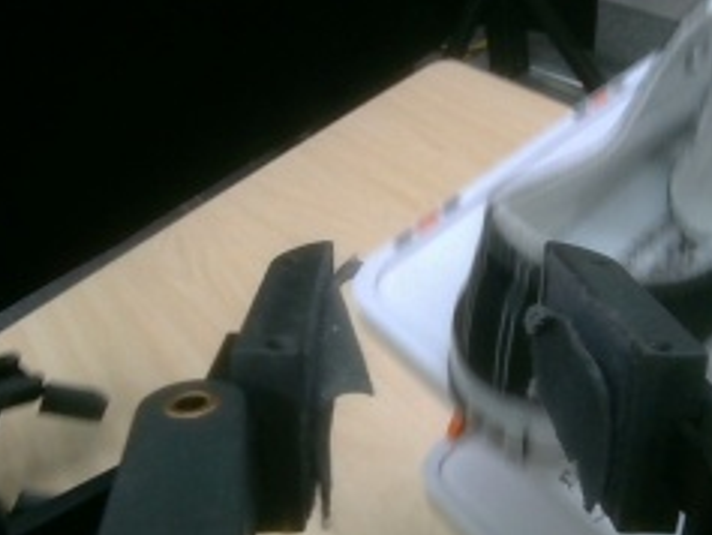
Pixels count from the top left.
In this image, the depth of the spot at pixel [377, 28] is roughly 1.356 m.
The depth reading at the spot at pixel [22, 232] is 0.987 m.
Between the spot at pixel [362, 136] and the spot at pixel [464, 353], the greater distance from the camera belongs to the spot at pixel [362, 136].
